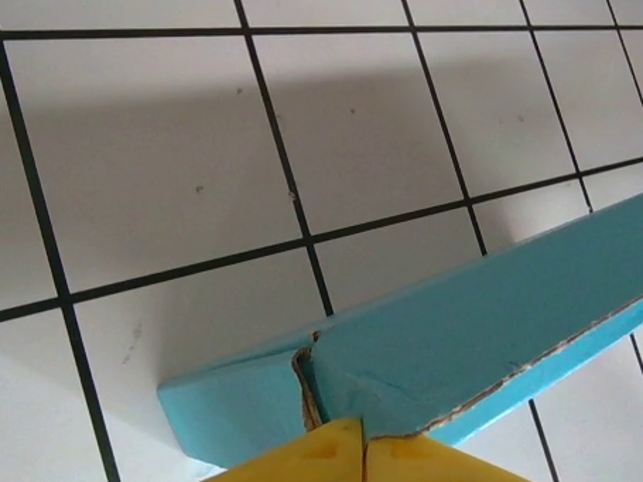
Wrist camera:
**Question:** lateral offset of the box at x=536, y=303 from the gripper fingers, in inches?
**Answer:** 1.4 inches right

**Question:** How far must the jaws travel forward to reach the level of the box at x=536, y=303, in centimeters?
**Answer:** approx. 2.8 centimeters

